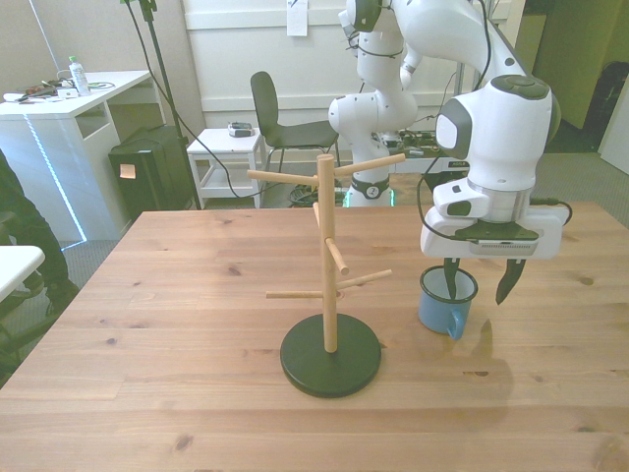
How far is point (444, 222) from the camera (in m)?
0.56
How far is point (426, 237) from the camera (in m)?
0.58
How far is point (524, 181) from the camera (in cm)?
50.3
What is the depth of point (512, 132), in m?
0.47
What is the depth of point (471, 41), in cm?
63.8
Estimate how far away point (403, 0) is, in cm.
66.0
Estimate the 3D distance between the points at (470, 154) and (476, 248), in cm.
14.1
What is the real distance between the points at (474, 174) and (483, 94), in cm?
10.3
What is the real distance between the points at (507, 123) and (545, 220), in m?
0.17
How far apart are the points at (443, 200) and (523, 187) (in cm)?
10.0
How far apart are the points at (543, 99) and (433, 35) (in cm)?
26.3
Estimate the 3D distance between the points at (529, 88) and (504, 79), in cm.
3.6
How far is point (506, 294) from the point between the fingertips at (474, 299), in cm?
5.1
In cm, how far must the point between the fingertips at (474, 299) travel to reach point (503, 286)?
5.4
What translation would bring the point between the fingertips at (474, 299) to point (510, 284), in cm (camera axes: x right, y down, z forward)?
4.3, -3.0, -3.7
